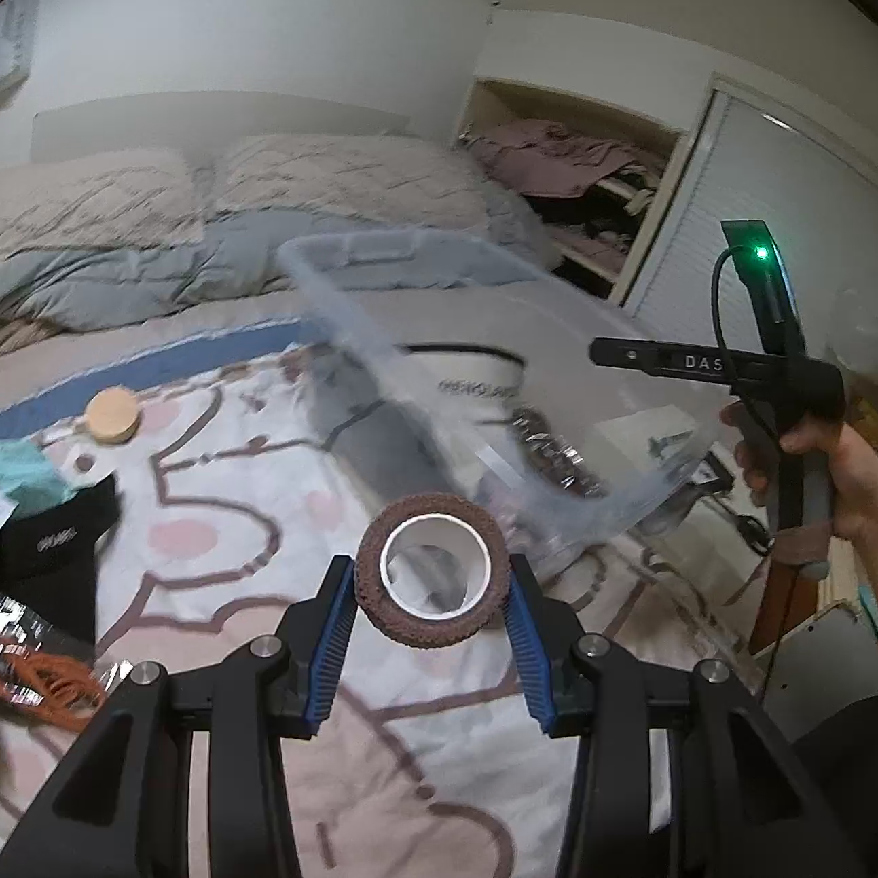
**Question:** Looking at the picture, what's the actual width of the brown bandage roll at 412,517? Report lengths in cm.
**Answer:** 4.3

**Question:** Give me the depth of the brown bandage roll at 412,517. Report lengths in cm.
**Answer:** 12.5

